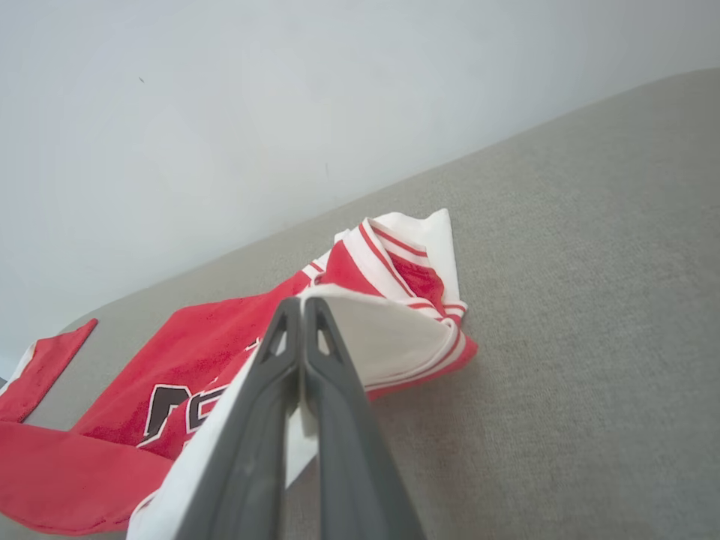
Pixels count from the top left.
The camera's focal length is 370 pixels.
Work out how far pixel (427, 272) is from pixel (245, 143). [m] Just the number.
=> 0.417
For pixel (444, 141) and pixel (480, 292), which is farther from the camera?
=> pixel (444, 141)
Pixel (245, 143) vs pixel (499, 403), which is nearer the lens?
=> pixel (499, 403)
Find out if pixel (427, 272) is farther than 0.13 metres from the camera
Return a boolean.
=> True
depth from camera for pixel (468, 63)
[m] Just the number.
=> 0.483
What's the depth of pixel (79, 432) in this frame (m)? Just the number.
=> 0.290
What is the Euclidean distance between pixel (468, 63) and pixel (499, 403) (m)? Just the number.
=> 0.442
